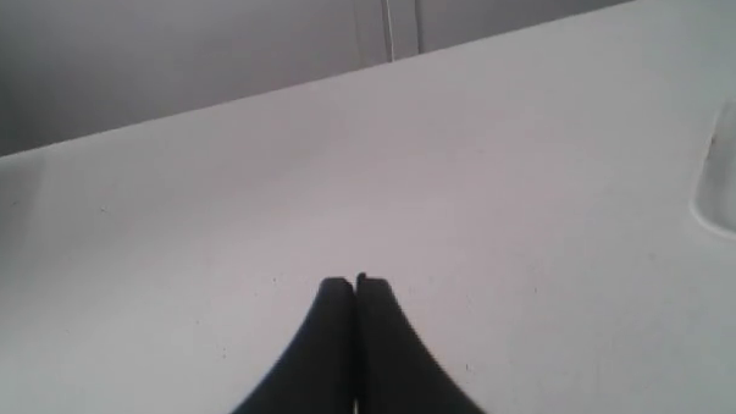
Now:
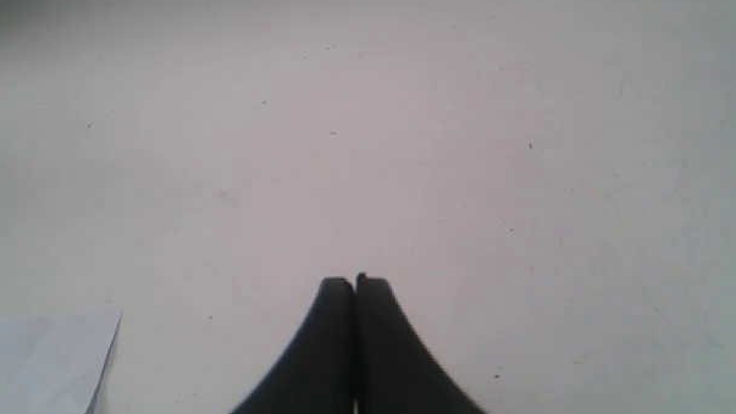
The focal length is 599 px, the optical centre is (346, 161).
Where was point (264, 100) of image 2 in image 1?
[225, 355]
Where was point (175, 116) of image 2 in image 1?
[145, 391]
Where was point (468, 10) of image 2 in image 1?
[394, 213]
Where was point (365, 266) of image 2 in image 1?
out of view
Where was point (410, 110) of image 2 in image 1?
hidden
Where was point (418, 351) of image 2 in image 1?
on the gripper
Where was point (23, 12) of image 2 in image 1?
out of view
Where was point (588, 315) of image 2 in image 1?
out of view
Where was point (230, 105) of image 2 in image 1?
[194, 367]
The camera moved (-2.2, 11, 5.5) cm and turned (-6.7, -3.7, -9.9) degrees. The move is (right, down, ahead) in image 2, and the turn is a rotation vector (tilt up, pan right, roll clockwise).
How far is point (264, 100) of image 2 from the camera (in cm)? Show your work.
Match in image 1: (225, 355)
Lens distortion: small
With the camera's turn undone = (225, 355) rotated by (6.7, 3.7, 9.9) degrees = (243, 259)
Shift in y = 259 - 100 = 159 px
Pixels from centre = 259 - 161 = 98 px
Depth = (focal length * move down - pixels from centre * move ahead) / shift = (599 * 11 - 98 * 5.5) / 159 = (6589 - 539) / 159 = 6050 / 159 = 38.1 cm
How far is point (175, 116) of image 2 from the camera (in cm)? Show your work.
Match in image 1: (145, 391)
Lens distortion: small
With the camera's turn undone = (145, 391) rotated by (6.7, 3.7, 9.9) degrees = (164, 278)
Shift in y = 278 - 116 = 162 px
Pixels from centre = 278 - 161 = 117 px
Depth = (focal length * move down - pixels from centre * move ahead) / shift = (599 * 11 - 117 * 5.5) / 162 = (6589 - 643.5) / 162 = 5945.5 / 162 = 36.7 cm
